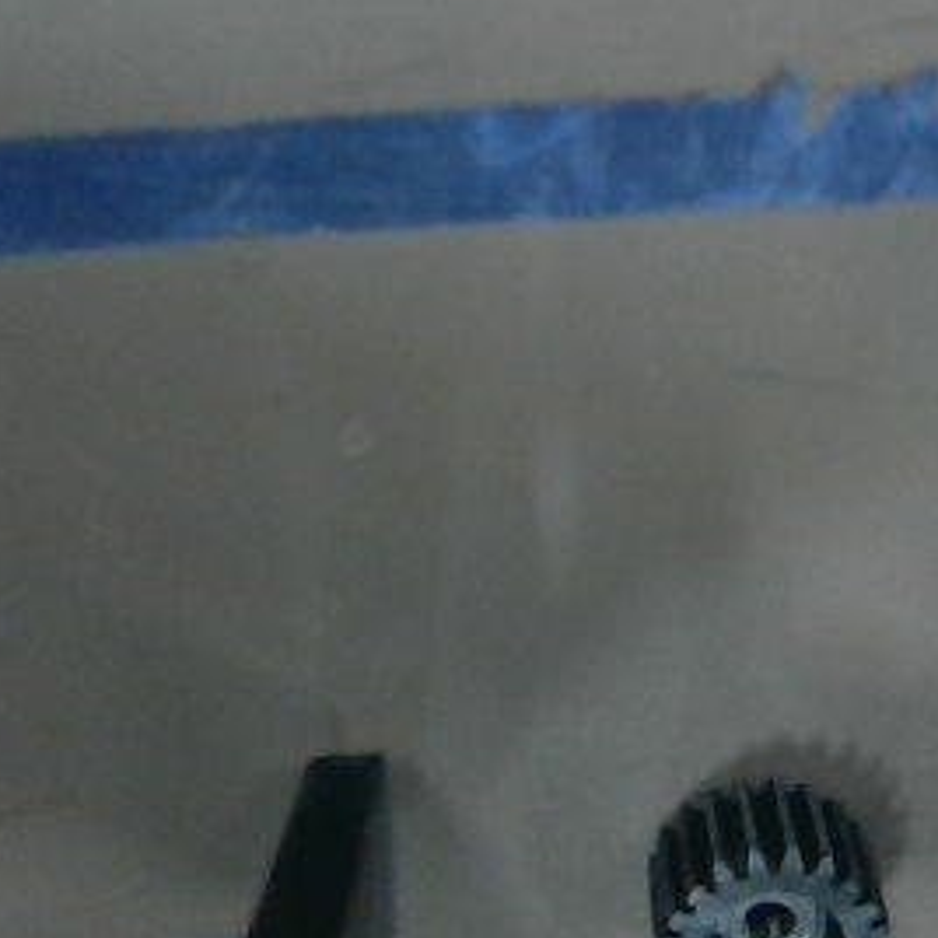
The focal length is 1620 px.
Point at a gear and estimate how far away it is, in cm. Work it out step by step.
Pixel: (764, 883)
Endpoints: (655, 922), (881, 896)
Span in the image = sqrt((881 - 655)^2 + (922 - 896)^2) = 227 px
Actual span: about 2.1 cm
Depth = focal length * actual span / span in the image = 1620 * 2.1 / 227 = 15.0 cm
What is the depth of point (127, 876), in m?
0.16
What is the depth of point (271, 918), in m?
0.12
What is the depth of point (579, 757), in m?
0.15
